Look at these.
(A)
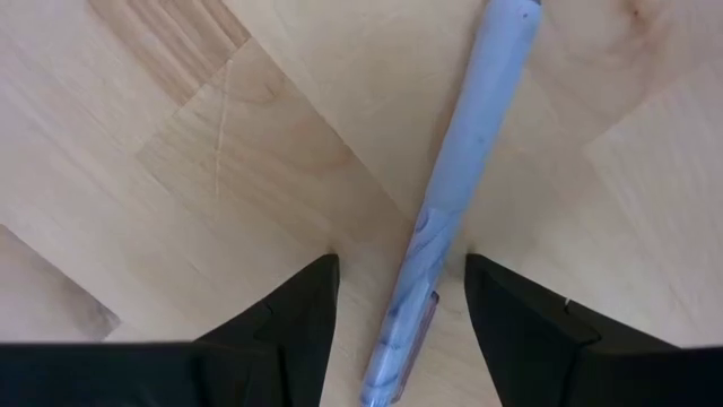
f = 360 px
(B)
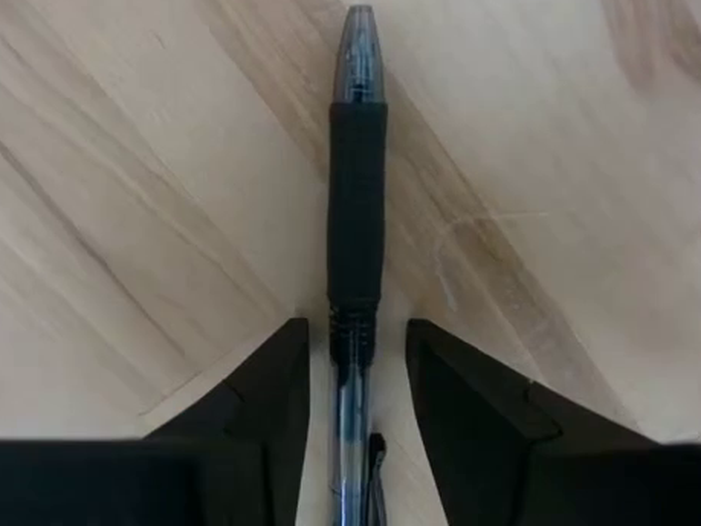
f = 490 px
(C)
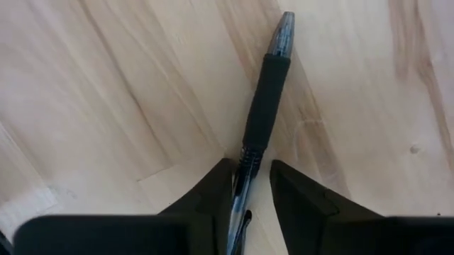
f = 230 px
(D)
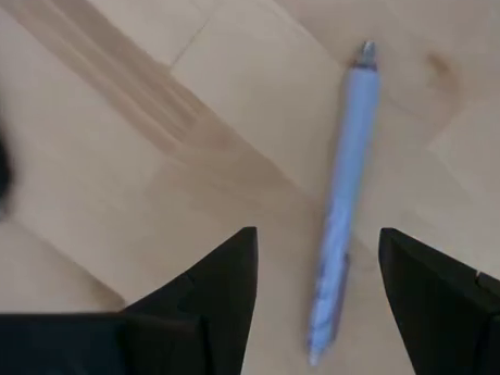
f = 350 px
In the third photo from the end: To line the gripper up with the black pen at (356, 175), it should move 0.003 m left and 0.040 m up.
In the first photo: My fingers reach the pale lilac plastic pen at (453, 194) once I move 0.013 m right, 0.026 m up and 0.007 m back.
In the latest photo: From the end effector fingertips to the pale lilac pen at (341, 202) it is 0.039 m.
